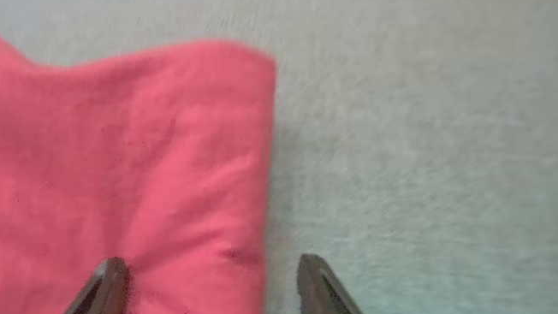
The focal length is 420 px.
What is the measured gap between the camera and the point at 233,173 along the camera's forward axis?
11.0 cm

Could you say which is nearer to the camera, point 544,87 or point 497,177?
point 497,177

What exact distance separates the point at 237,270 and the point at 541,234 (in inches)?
3.25

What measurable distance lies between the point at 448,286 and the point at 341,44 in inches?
4.60

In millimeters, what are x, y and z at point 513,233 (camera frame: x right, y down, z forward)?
(62, 21, 122)

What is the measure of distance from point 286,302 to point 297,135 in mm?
63

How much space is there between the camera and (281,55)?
191mm

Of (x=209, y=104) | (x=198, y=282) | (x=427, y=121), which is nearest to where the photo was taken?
(x=198, y=282)

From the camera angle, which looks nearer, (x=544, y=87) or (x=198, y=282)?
(x=198, y=282)

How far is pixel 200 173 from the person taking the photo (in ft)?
0.357

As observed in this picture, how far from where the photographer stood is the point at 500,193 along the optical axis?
0.433ft

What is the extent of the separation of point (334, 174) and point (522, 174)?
0.177 ft

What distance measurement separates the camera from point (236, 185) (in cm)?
10.8

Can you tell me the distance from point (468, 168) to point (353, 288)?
5.6 centimetres

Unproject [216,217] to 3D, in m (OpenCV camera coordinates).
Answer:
(-0.015, 0.015, 0.103)

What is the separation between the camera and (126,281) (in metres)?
0.095

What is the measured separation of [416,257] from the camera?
0.116 meters

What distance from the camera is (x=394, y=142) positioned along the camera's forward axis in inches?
5.81

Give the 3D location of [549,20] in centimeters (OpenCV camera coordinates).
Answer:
(11.1, -5.5, 20.6)

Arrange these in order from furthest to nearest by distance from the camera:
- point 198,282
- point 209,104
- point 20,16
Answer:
1. point 20,16
2. point 209,104
3. point 198,282

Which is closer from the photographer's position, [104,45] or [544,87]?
[544,87]

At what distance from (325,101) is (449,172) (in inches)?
1.97

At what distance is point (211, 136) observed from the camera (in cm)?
11.5
